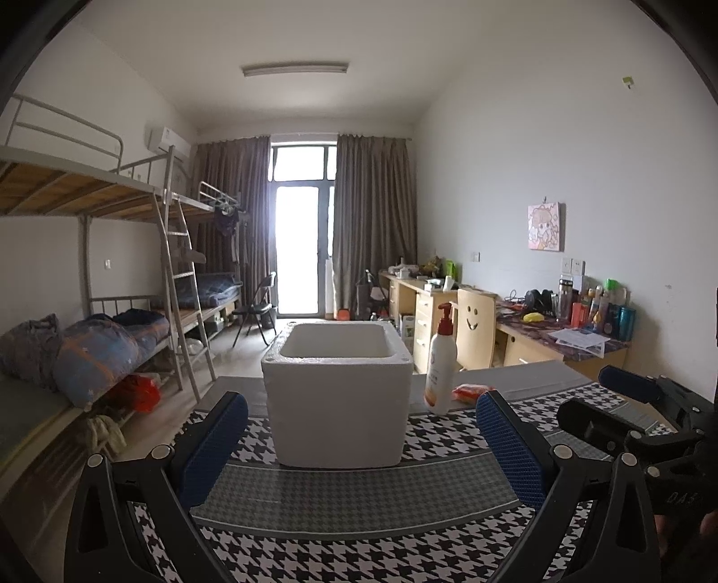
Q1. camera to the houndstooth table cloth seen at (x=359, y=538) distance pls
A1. 0.21 meters.

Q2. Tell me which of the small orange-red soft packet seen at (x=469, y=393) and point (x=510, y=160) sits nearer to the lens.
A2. The small orange-red soft packet seen at (x=469, y=393).

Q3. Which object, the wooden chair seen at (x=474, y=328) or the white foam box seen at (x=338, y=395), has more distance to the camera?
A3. The wooden chair.

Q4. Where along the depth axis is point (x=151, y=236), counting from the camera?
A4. 2.47 meters.

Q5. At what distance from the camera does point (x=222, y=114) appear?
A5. 2.76 meters.

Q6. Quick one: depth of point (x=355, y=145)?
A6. 3.43 meters.

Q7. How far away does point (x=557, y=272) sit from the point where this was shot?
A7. 1.30 meters.

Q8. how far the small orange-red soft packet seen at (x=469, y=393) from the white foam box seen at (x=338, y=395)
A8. 0.31 meters.

